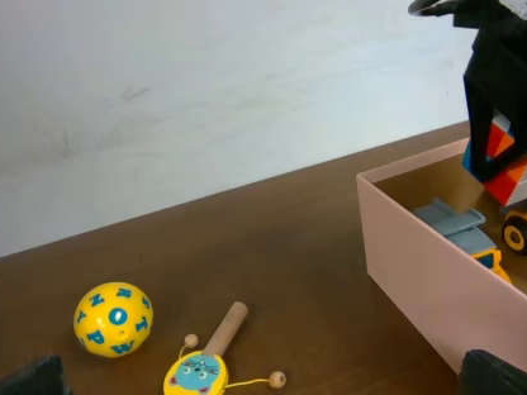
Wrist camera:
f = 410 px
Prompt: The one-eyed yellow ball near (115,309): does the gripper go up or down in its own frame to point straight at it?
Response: Down.

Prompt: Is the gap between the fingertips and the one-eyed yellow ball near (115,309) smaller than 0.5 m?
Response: Yep.

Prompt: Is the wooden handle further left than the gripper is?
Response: Yep.

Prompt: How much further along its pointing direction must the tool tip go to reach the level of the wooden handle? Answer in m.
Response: 0.208 m.

